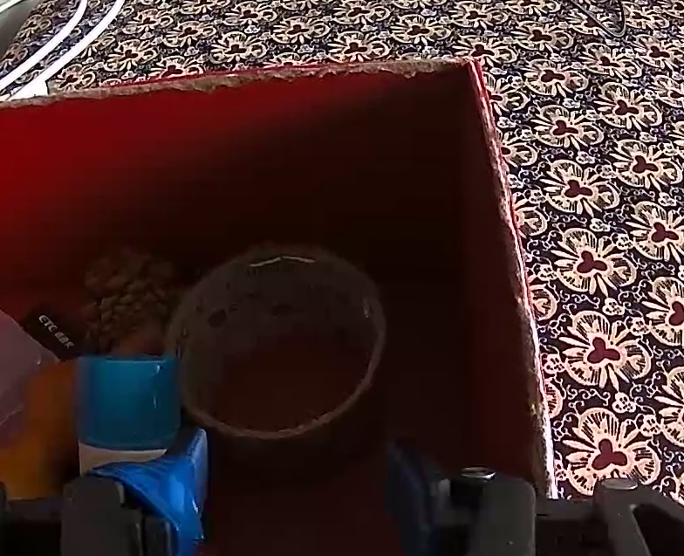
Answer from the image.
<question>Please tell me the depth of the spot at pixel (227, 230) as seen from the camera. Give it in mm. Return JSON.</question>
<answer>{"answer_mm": 278}</answer>
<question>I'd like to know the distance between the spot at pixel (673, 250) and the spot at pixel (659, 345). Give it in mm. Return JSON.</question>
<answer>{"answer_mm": 59}</answer>
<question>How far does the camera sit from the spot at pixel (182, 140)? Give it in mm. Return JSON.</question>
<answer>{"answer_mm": 241}</answer>
